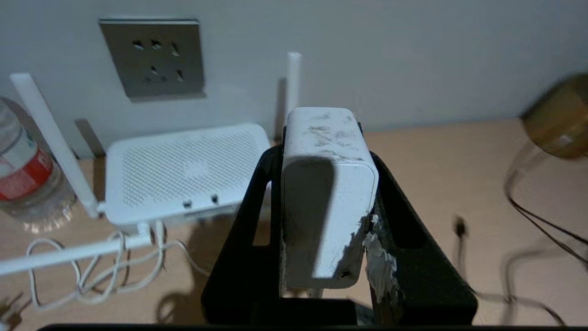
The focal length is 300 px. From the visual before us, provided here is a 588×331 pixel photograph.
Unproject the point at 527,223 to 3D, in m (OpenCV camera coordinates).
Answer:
(0.345, 0.086, 0.441)

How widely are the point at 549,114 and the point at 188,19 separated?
632 mm

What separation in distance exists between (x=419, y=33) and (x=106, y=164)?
0.441 m

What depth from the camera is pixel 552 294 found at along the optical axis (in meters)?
0.379

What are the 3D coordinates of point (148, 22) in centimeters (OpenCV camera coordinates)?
(-13.7, -13.5, 28.4)

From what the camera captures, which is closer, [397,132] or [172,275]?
[172,275]

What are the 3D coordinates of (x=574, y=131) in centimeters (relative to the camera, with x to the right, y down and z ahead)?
(50.7, -6.0, 54.1)

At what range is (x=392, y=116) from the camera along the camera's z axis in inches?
20.98

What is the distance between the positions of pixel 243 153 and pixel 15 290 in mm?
293

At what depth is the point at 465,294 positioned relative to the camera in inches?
2.60

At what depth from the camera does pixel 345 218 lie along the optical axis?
0.321ft

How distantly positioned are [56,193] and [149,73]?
183mm

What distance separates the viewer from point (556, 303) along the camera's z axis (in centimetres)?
37.3

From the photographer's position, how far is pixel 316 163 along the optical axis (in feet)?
0.292

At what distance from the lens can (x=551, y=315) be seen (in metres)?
0.363

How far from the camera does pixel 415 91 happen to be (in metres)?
0.493

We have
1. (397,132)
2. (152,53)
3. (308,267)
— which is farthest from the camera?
(397,132)

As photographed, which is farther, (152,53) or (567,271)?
(567,271)

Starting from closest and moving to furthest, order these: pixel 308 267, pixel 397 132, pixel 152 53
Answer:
pixel 308 267, pixel 152 53, pixel 397 132

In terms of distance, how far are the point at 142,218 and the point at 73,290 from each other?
10.3cm

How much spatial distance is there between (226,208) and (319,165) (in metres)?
0.317

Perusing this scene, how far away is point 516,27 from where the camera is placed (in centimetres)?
43.5

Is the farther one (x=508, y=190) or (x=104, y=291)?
(x=508, y=190)
